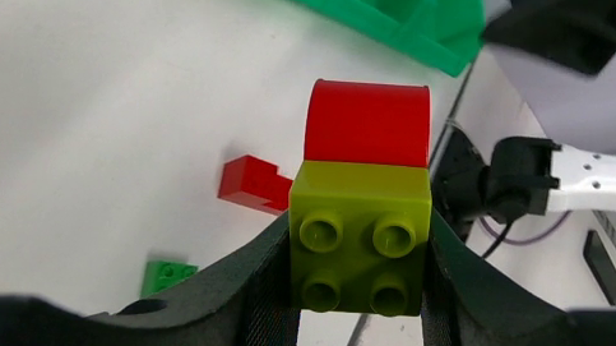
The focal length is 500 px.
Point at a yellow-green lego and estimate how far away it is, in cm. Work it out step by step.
Position in the image: (360, 216)
Opposite edges: (291, 233), (427, 243)
Size in pixels = sqrt((427 - 291)^2 + (243 - 233)^2) = 136 px
Real size ≈ 3.2 cm
Depth = focal length * real size / size in pixels = 500 * 3.2 / 136 = 11.8 cm
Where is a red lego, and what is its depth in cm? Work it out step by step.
Position in the image: (360, 123)
Opposite edges: (307, 119), (429, 127)
Size in pixels = sqrt((429 - 307)^2 + (127 - 119)^2) = 122 px
Real size ≈ 3.2 cm
Depth = focal length * real size / size in pixels = 500 * 3.2 / 122 = 13.1 cm
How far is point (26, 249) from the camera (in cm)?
31.4
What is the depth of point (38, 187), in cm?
32.6
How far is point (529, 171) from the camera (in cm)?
54.1
